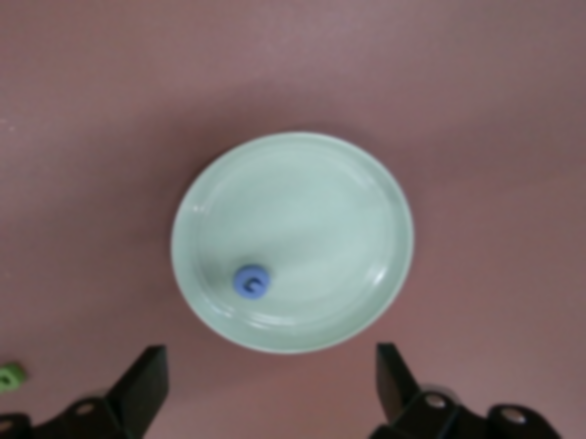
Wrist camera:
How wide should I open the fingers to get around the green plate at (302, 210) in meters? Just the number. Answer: 0.20
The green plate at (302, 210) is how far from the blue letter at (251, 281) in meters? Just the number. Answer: 0.08
